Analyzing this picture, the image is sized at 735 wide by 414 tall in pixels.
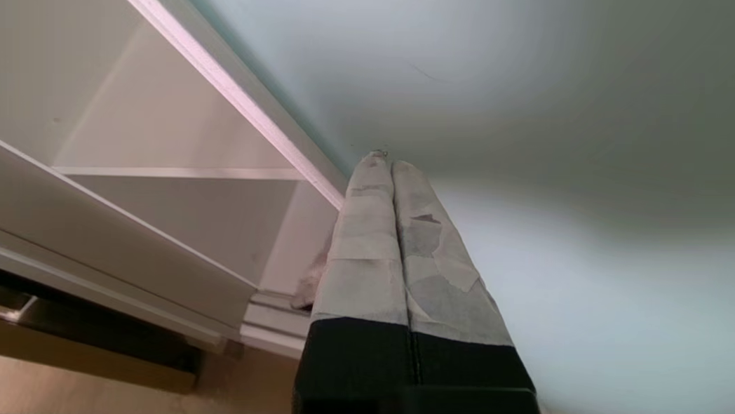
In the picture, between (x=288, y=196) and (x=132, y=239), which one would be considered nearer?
(x=132, y=239)

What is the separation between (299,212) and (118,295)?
15.22 inches

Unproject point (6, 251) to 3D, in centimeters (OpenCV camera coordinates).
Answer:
(-45.9, 5.7, 55.0)

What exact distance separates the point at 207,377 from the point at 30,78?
700 mm

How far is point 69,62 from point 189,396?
0.731m

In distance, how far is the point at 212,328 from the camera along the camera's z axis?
0.844 m

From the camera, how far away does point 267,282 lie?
0.921 m

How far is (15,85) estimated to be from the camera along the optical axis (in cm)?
52.0

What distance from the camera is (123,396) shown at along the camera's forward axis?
1.051 m

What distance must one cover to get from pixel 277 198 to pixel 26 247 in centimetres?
46.7

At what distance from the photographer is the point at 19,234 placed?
1.848 ft

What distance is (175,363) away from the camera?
37.44 inches

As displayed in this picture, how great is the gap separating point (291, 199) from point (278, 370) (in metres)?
0.354

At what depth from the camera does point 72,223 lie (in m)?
0.619

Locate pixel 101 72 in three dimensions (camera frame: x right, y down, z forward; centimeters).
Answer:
(-36.0, -18.1, 58.5)

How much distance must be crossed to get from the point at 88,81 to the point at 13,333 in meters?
0.405

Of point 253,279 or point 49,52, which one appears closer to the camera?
point 49,52

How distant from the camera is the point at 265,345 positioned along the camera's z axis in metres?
0.908

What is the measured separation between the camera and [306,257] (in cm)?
90.1

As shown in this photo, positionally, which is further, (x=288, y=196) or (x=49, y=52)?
(x=288, y=196)

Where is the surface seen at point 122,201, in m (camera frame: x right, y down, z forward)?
(-0.373, -0.008, 0.667)
